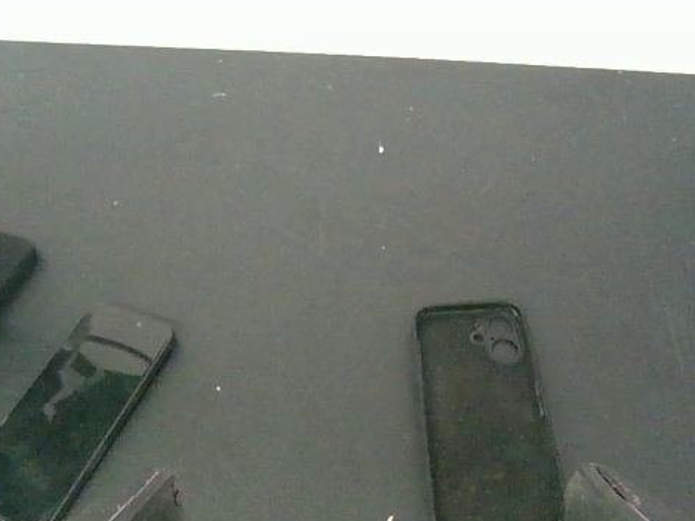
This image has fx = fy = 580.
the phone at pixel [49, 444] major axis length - 148 millimeters
